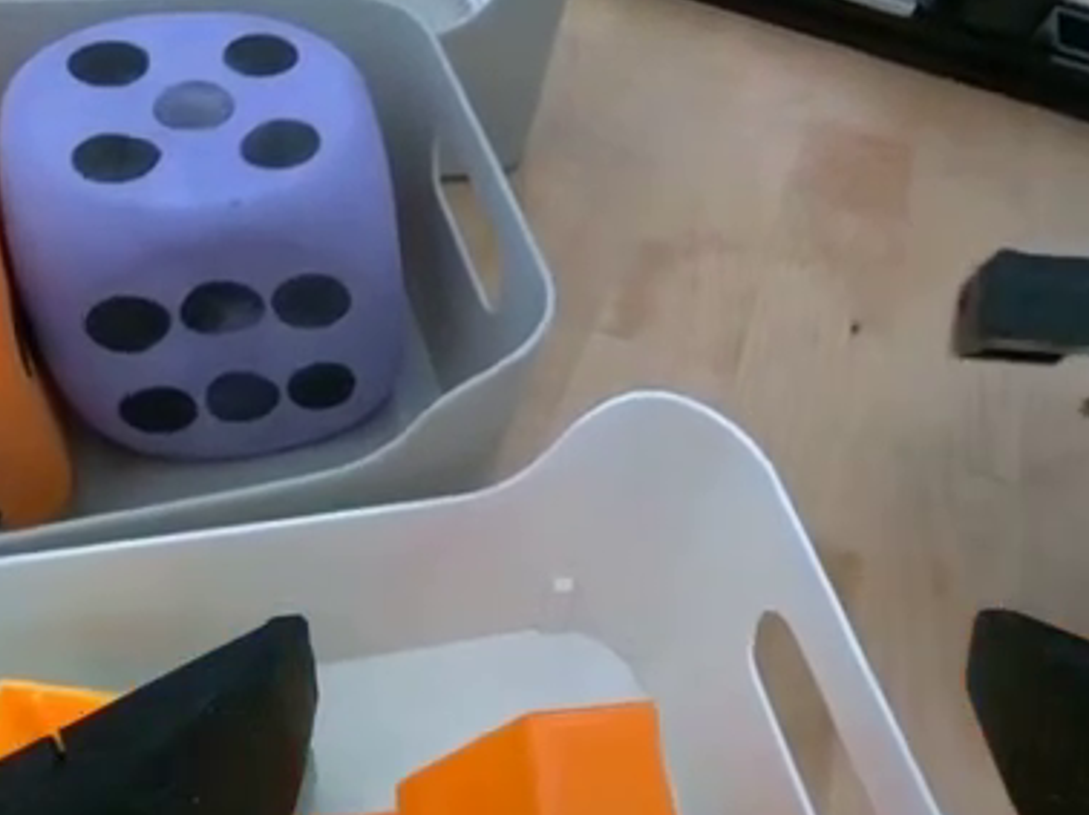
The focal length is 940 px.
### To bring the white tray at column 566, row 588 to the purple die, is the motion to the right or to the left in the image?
left

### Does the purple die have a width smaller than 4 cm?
No

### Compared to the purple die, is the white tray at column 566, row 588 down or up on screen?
down

